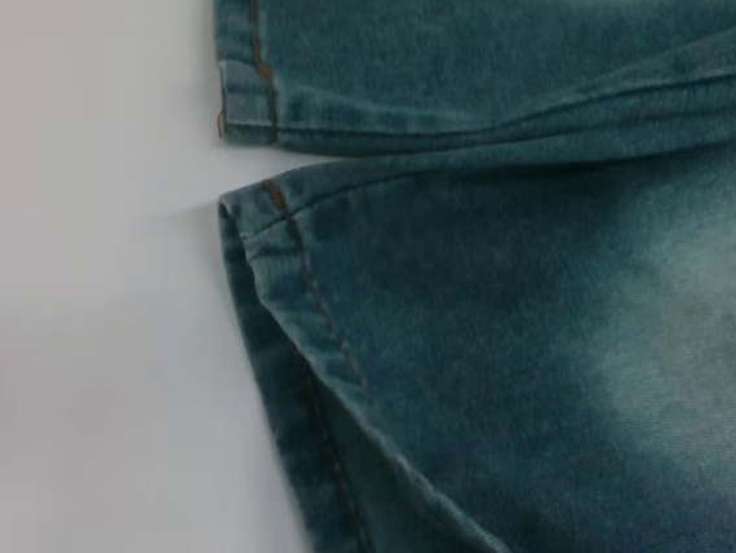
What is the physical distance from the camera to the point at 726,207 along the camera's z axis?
24.7 centimetres

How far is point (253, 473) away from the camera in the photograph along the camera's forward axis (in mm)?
233

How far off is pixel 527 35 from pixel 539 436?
134 mm

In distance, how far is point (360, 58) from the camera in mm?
267

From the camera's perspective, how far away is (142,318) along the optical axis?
246mm

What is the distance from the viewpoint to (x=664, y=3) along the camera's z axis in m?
0.270

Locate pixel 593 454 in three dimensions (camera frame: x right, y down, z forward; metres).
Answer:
(0.066, 0.052, 0.233)

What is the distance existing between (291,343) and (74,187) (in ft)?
0.291

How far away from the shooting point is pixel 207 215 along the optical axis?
0.255m

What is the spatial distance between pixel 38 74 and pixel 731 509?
258 mm

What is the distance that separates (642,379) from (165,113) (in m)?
0.175

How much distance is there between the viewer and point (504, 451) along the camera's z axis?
233mm

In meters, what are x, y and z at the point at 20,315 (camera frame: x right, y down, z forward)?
(-0.108, 0.012, 0.246)

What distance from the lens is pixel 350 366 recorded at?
0.240 m

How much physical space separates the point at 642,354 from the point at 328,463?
100mm

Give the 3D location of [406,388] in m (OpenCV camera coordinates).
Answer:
(0.011, 0.034, 0.237)

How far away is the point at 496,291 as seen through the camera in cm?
24.4

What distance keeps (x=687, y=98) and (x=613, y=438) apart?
0.339 feet
